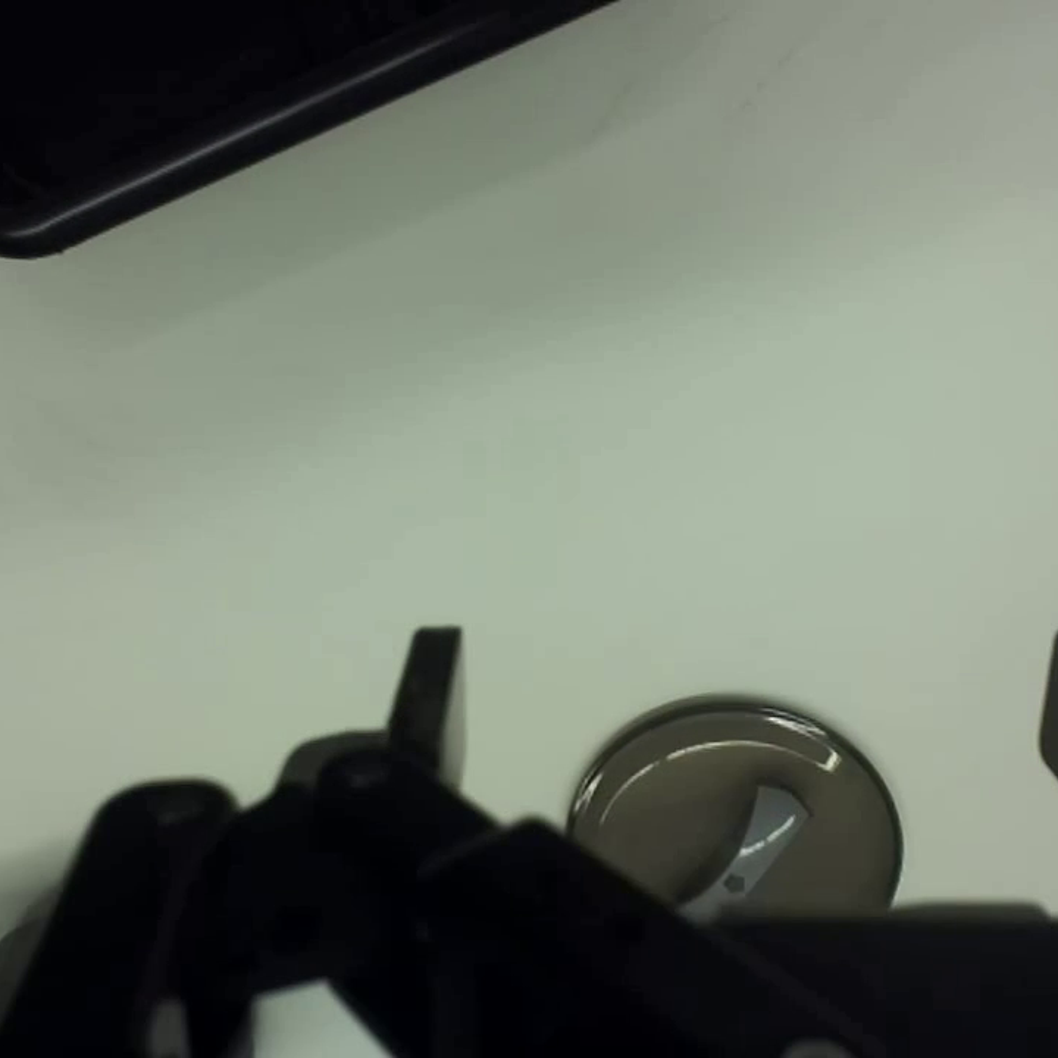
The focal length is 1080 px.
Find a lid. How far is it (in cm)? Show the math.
Position in the image: (681, 800)
Edge pixels: (567, 812), (893, 798)
Span in the image = sqrt((893 - 567)^2 + (812 - 798)^2) = 326 px
Real span: about 10.8 cm
Distance = focal length * real span / span in the image = 1080 * 10.8 / 326 = 35.8 cm
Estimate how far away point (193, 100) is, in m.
0.313
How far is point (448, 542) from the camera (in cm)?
34.7
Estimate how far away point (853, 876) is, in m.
0.359
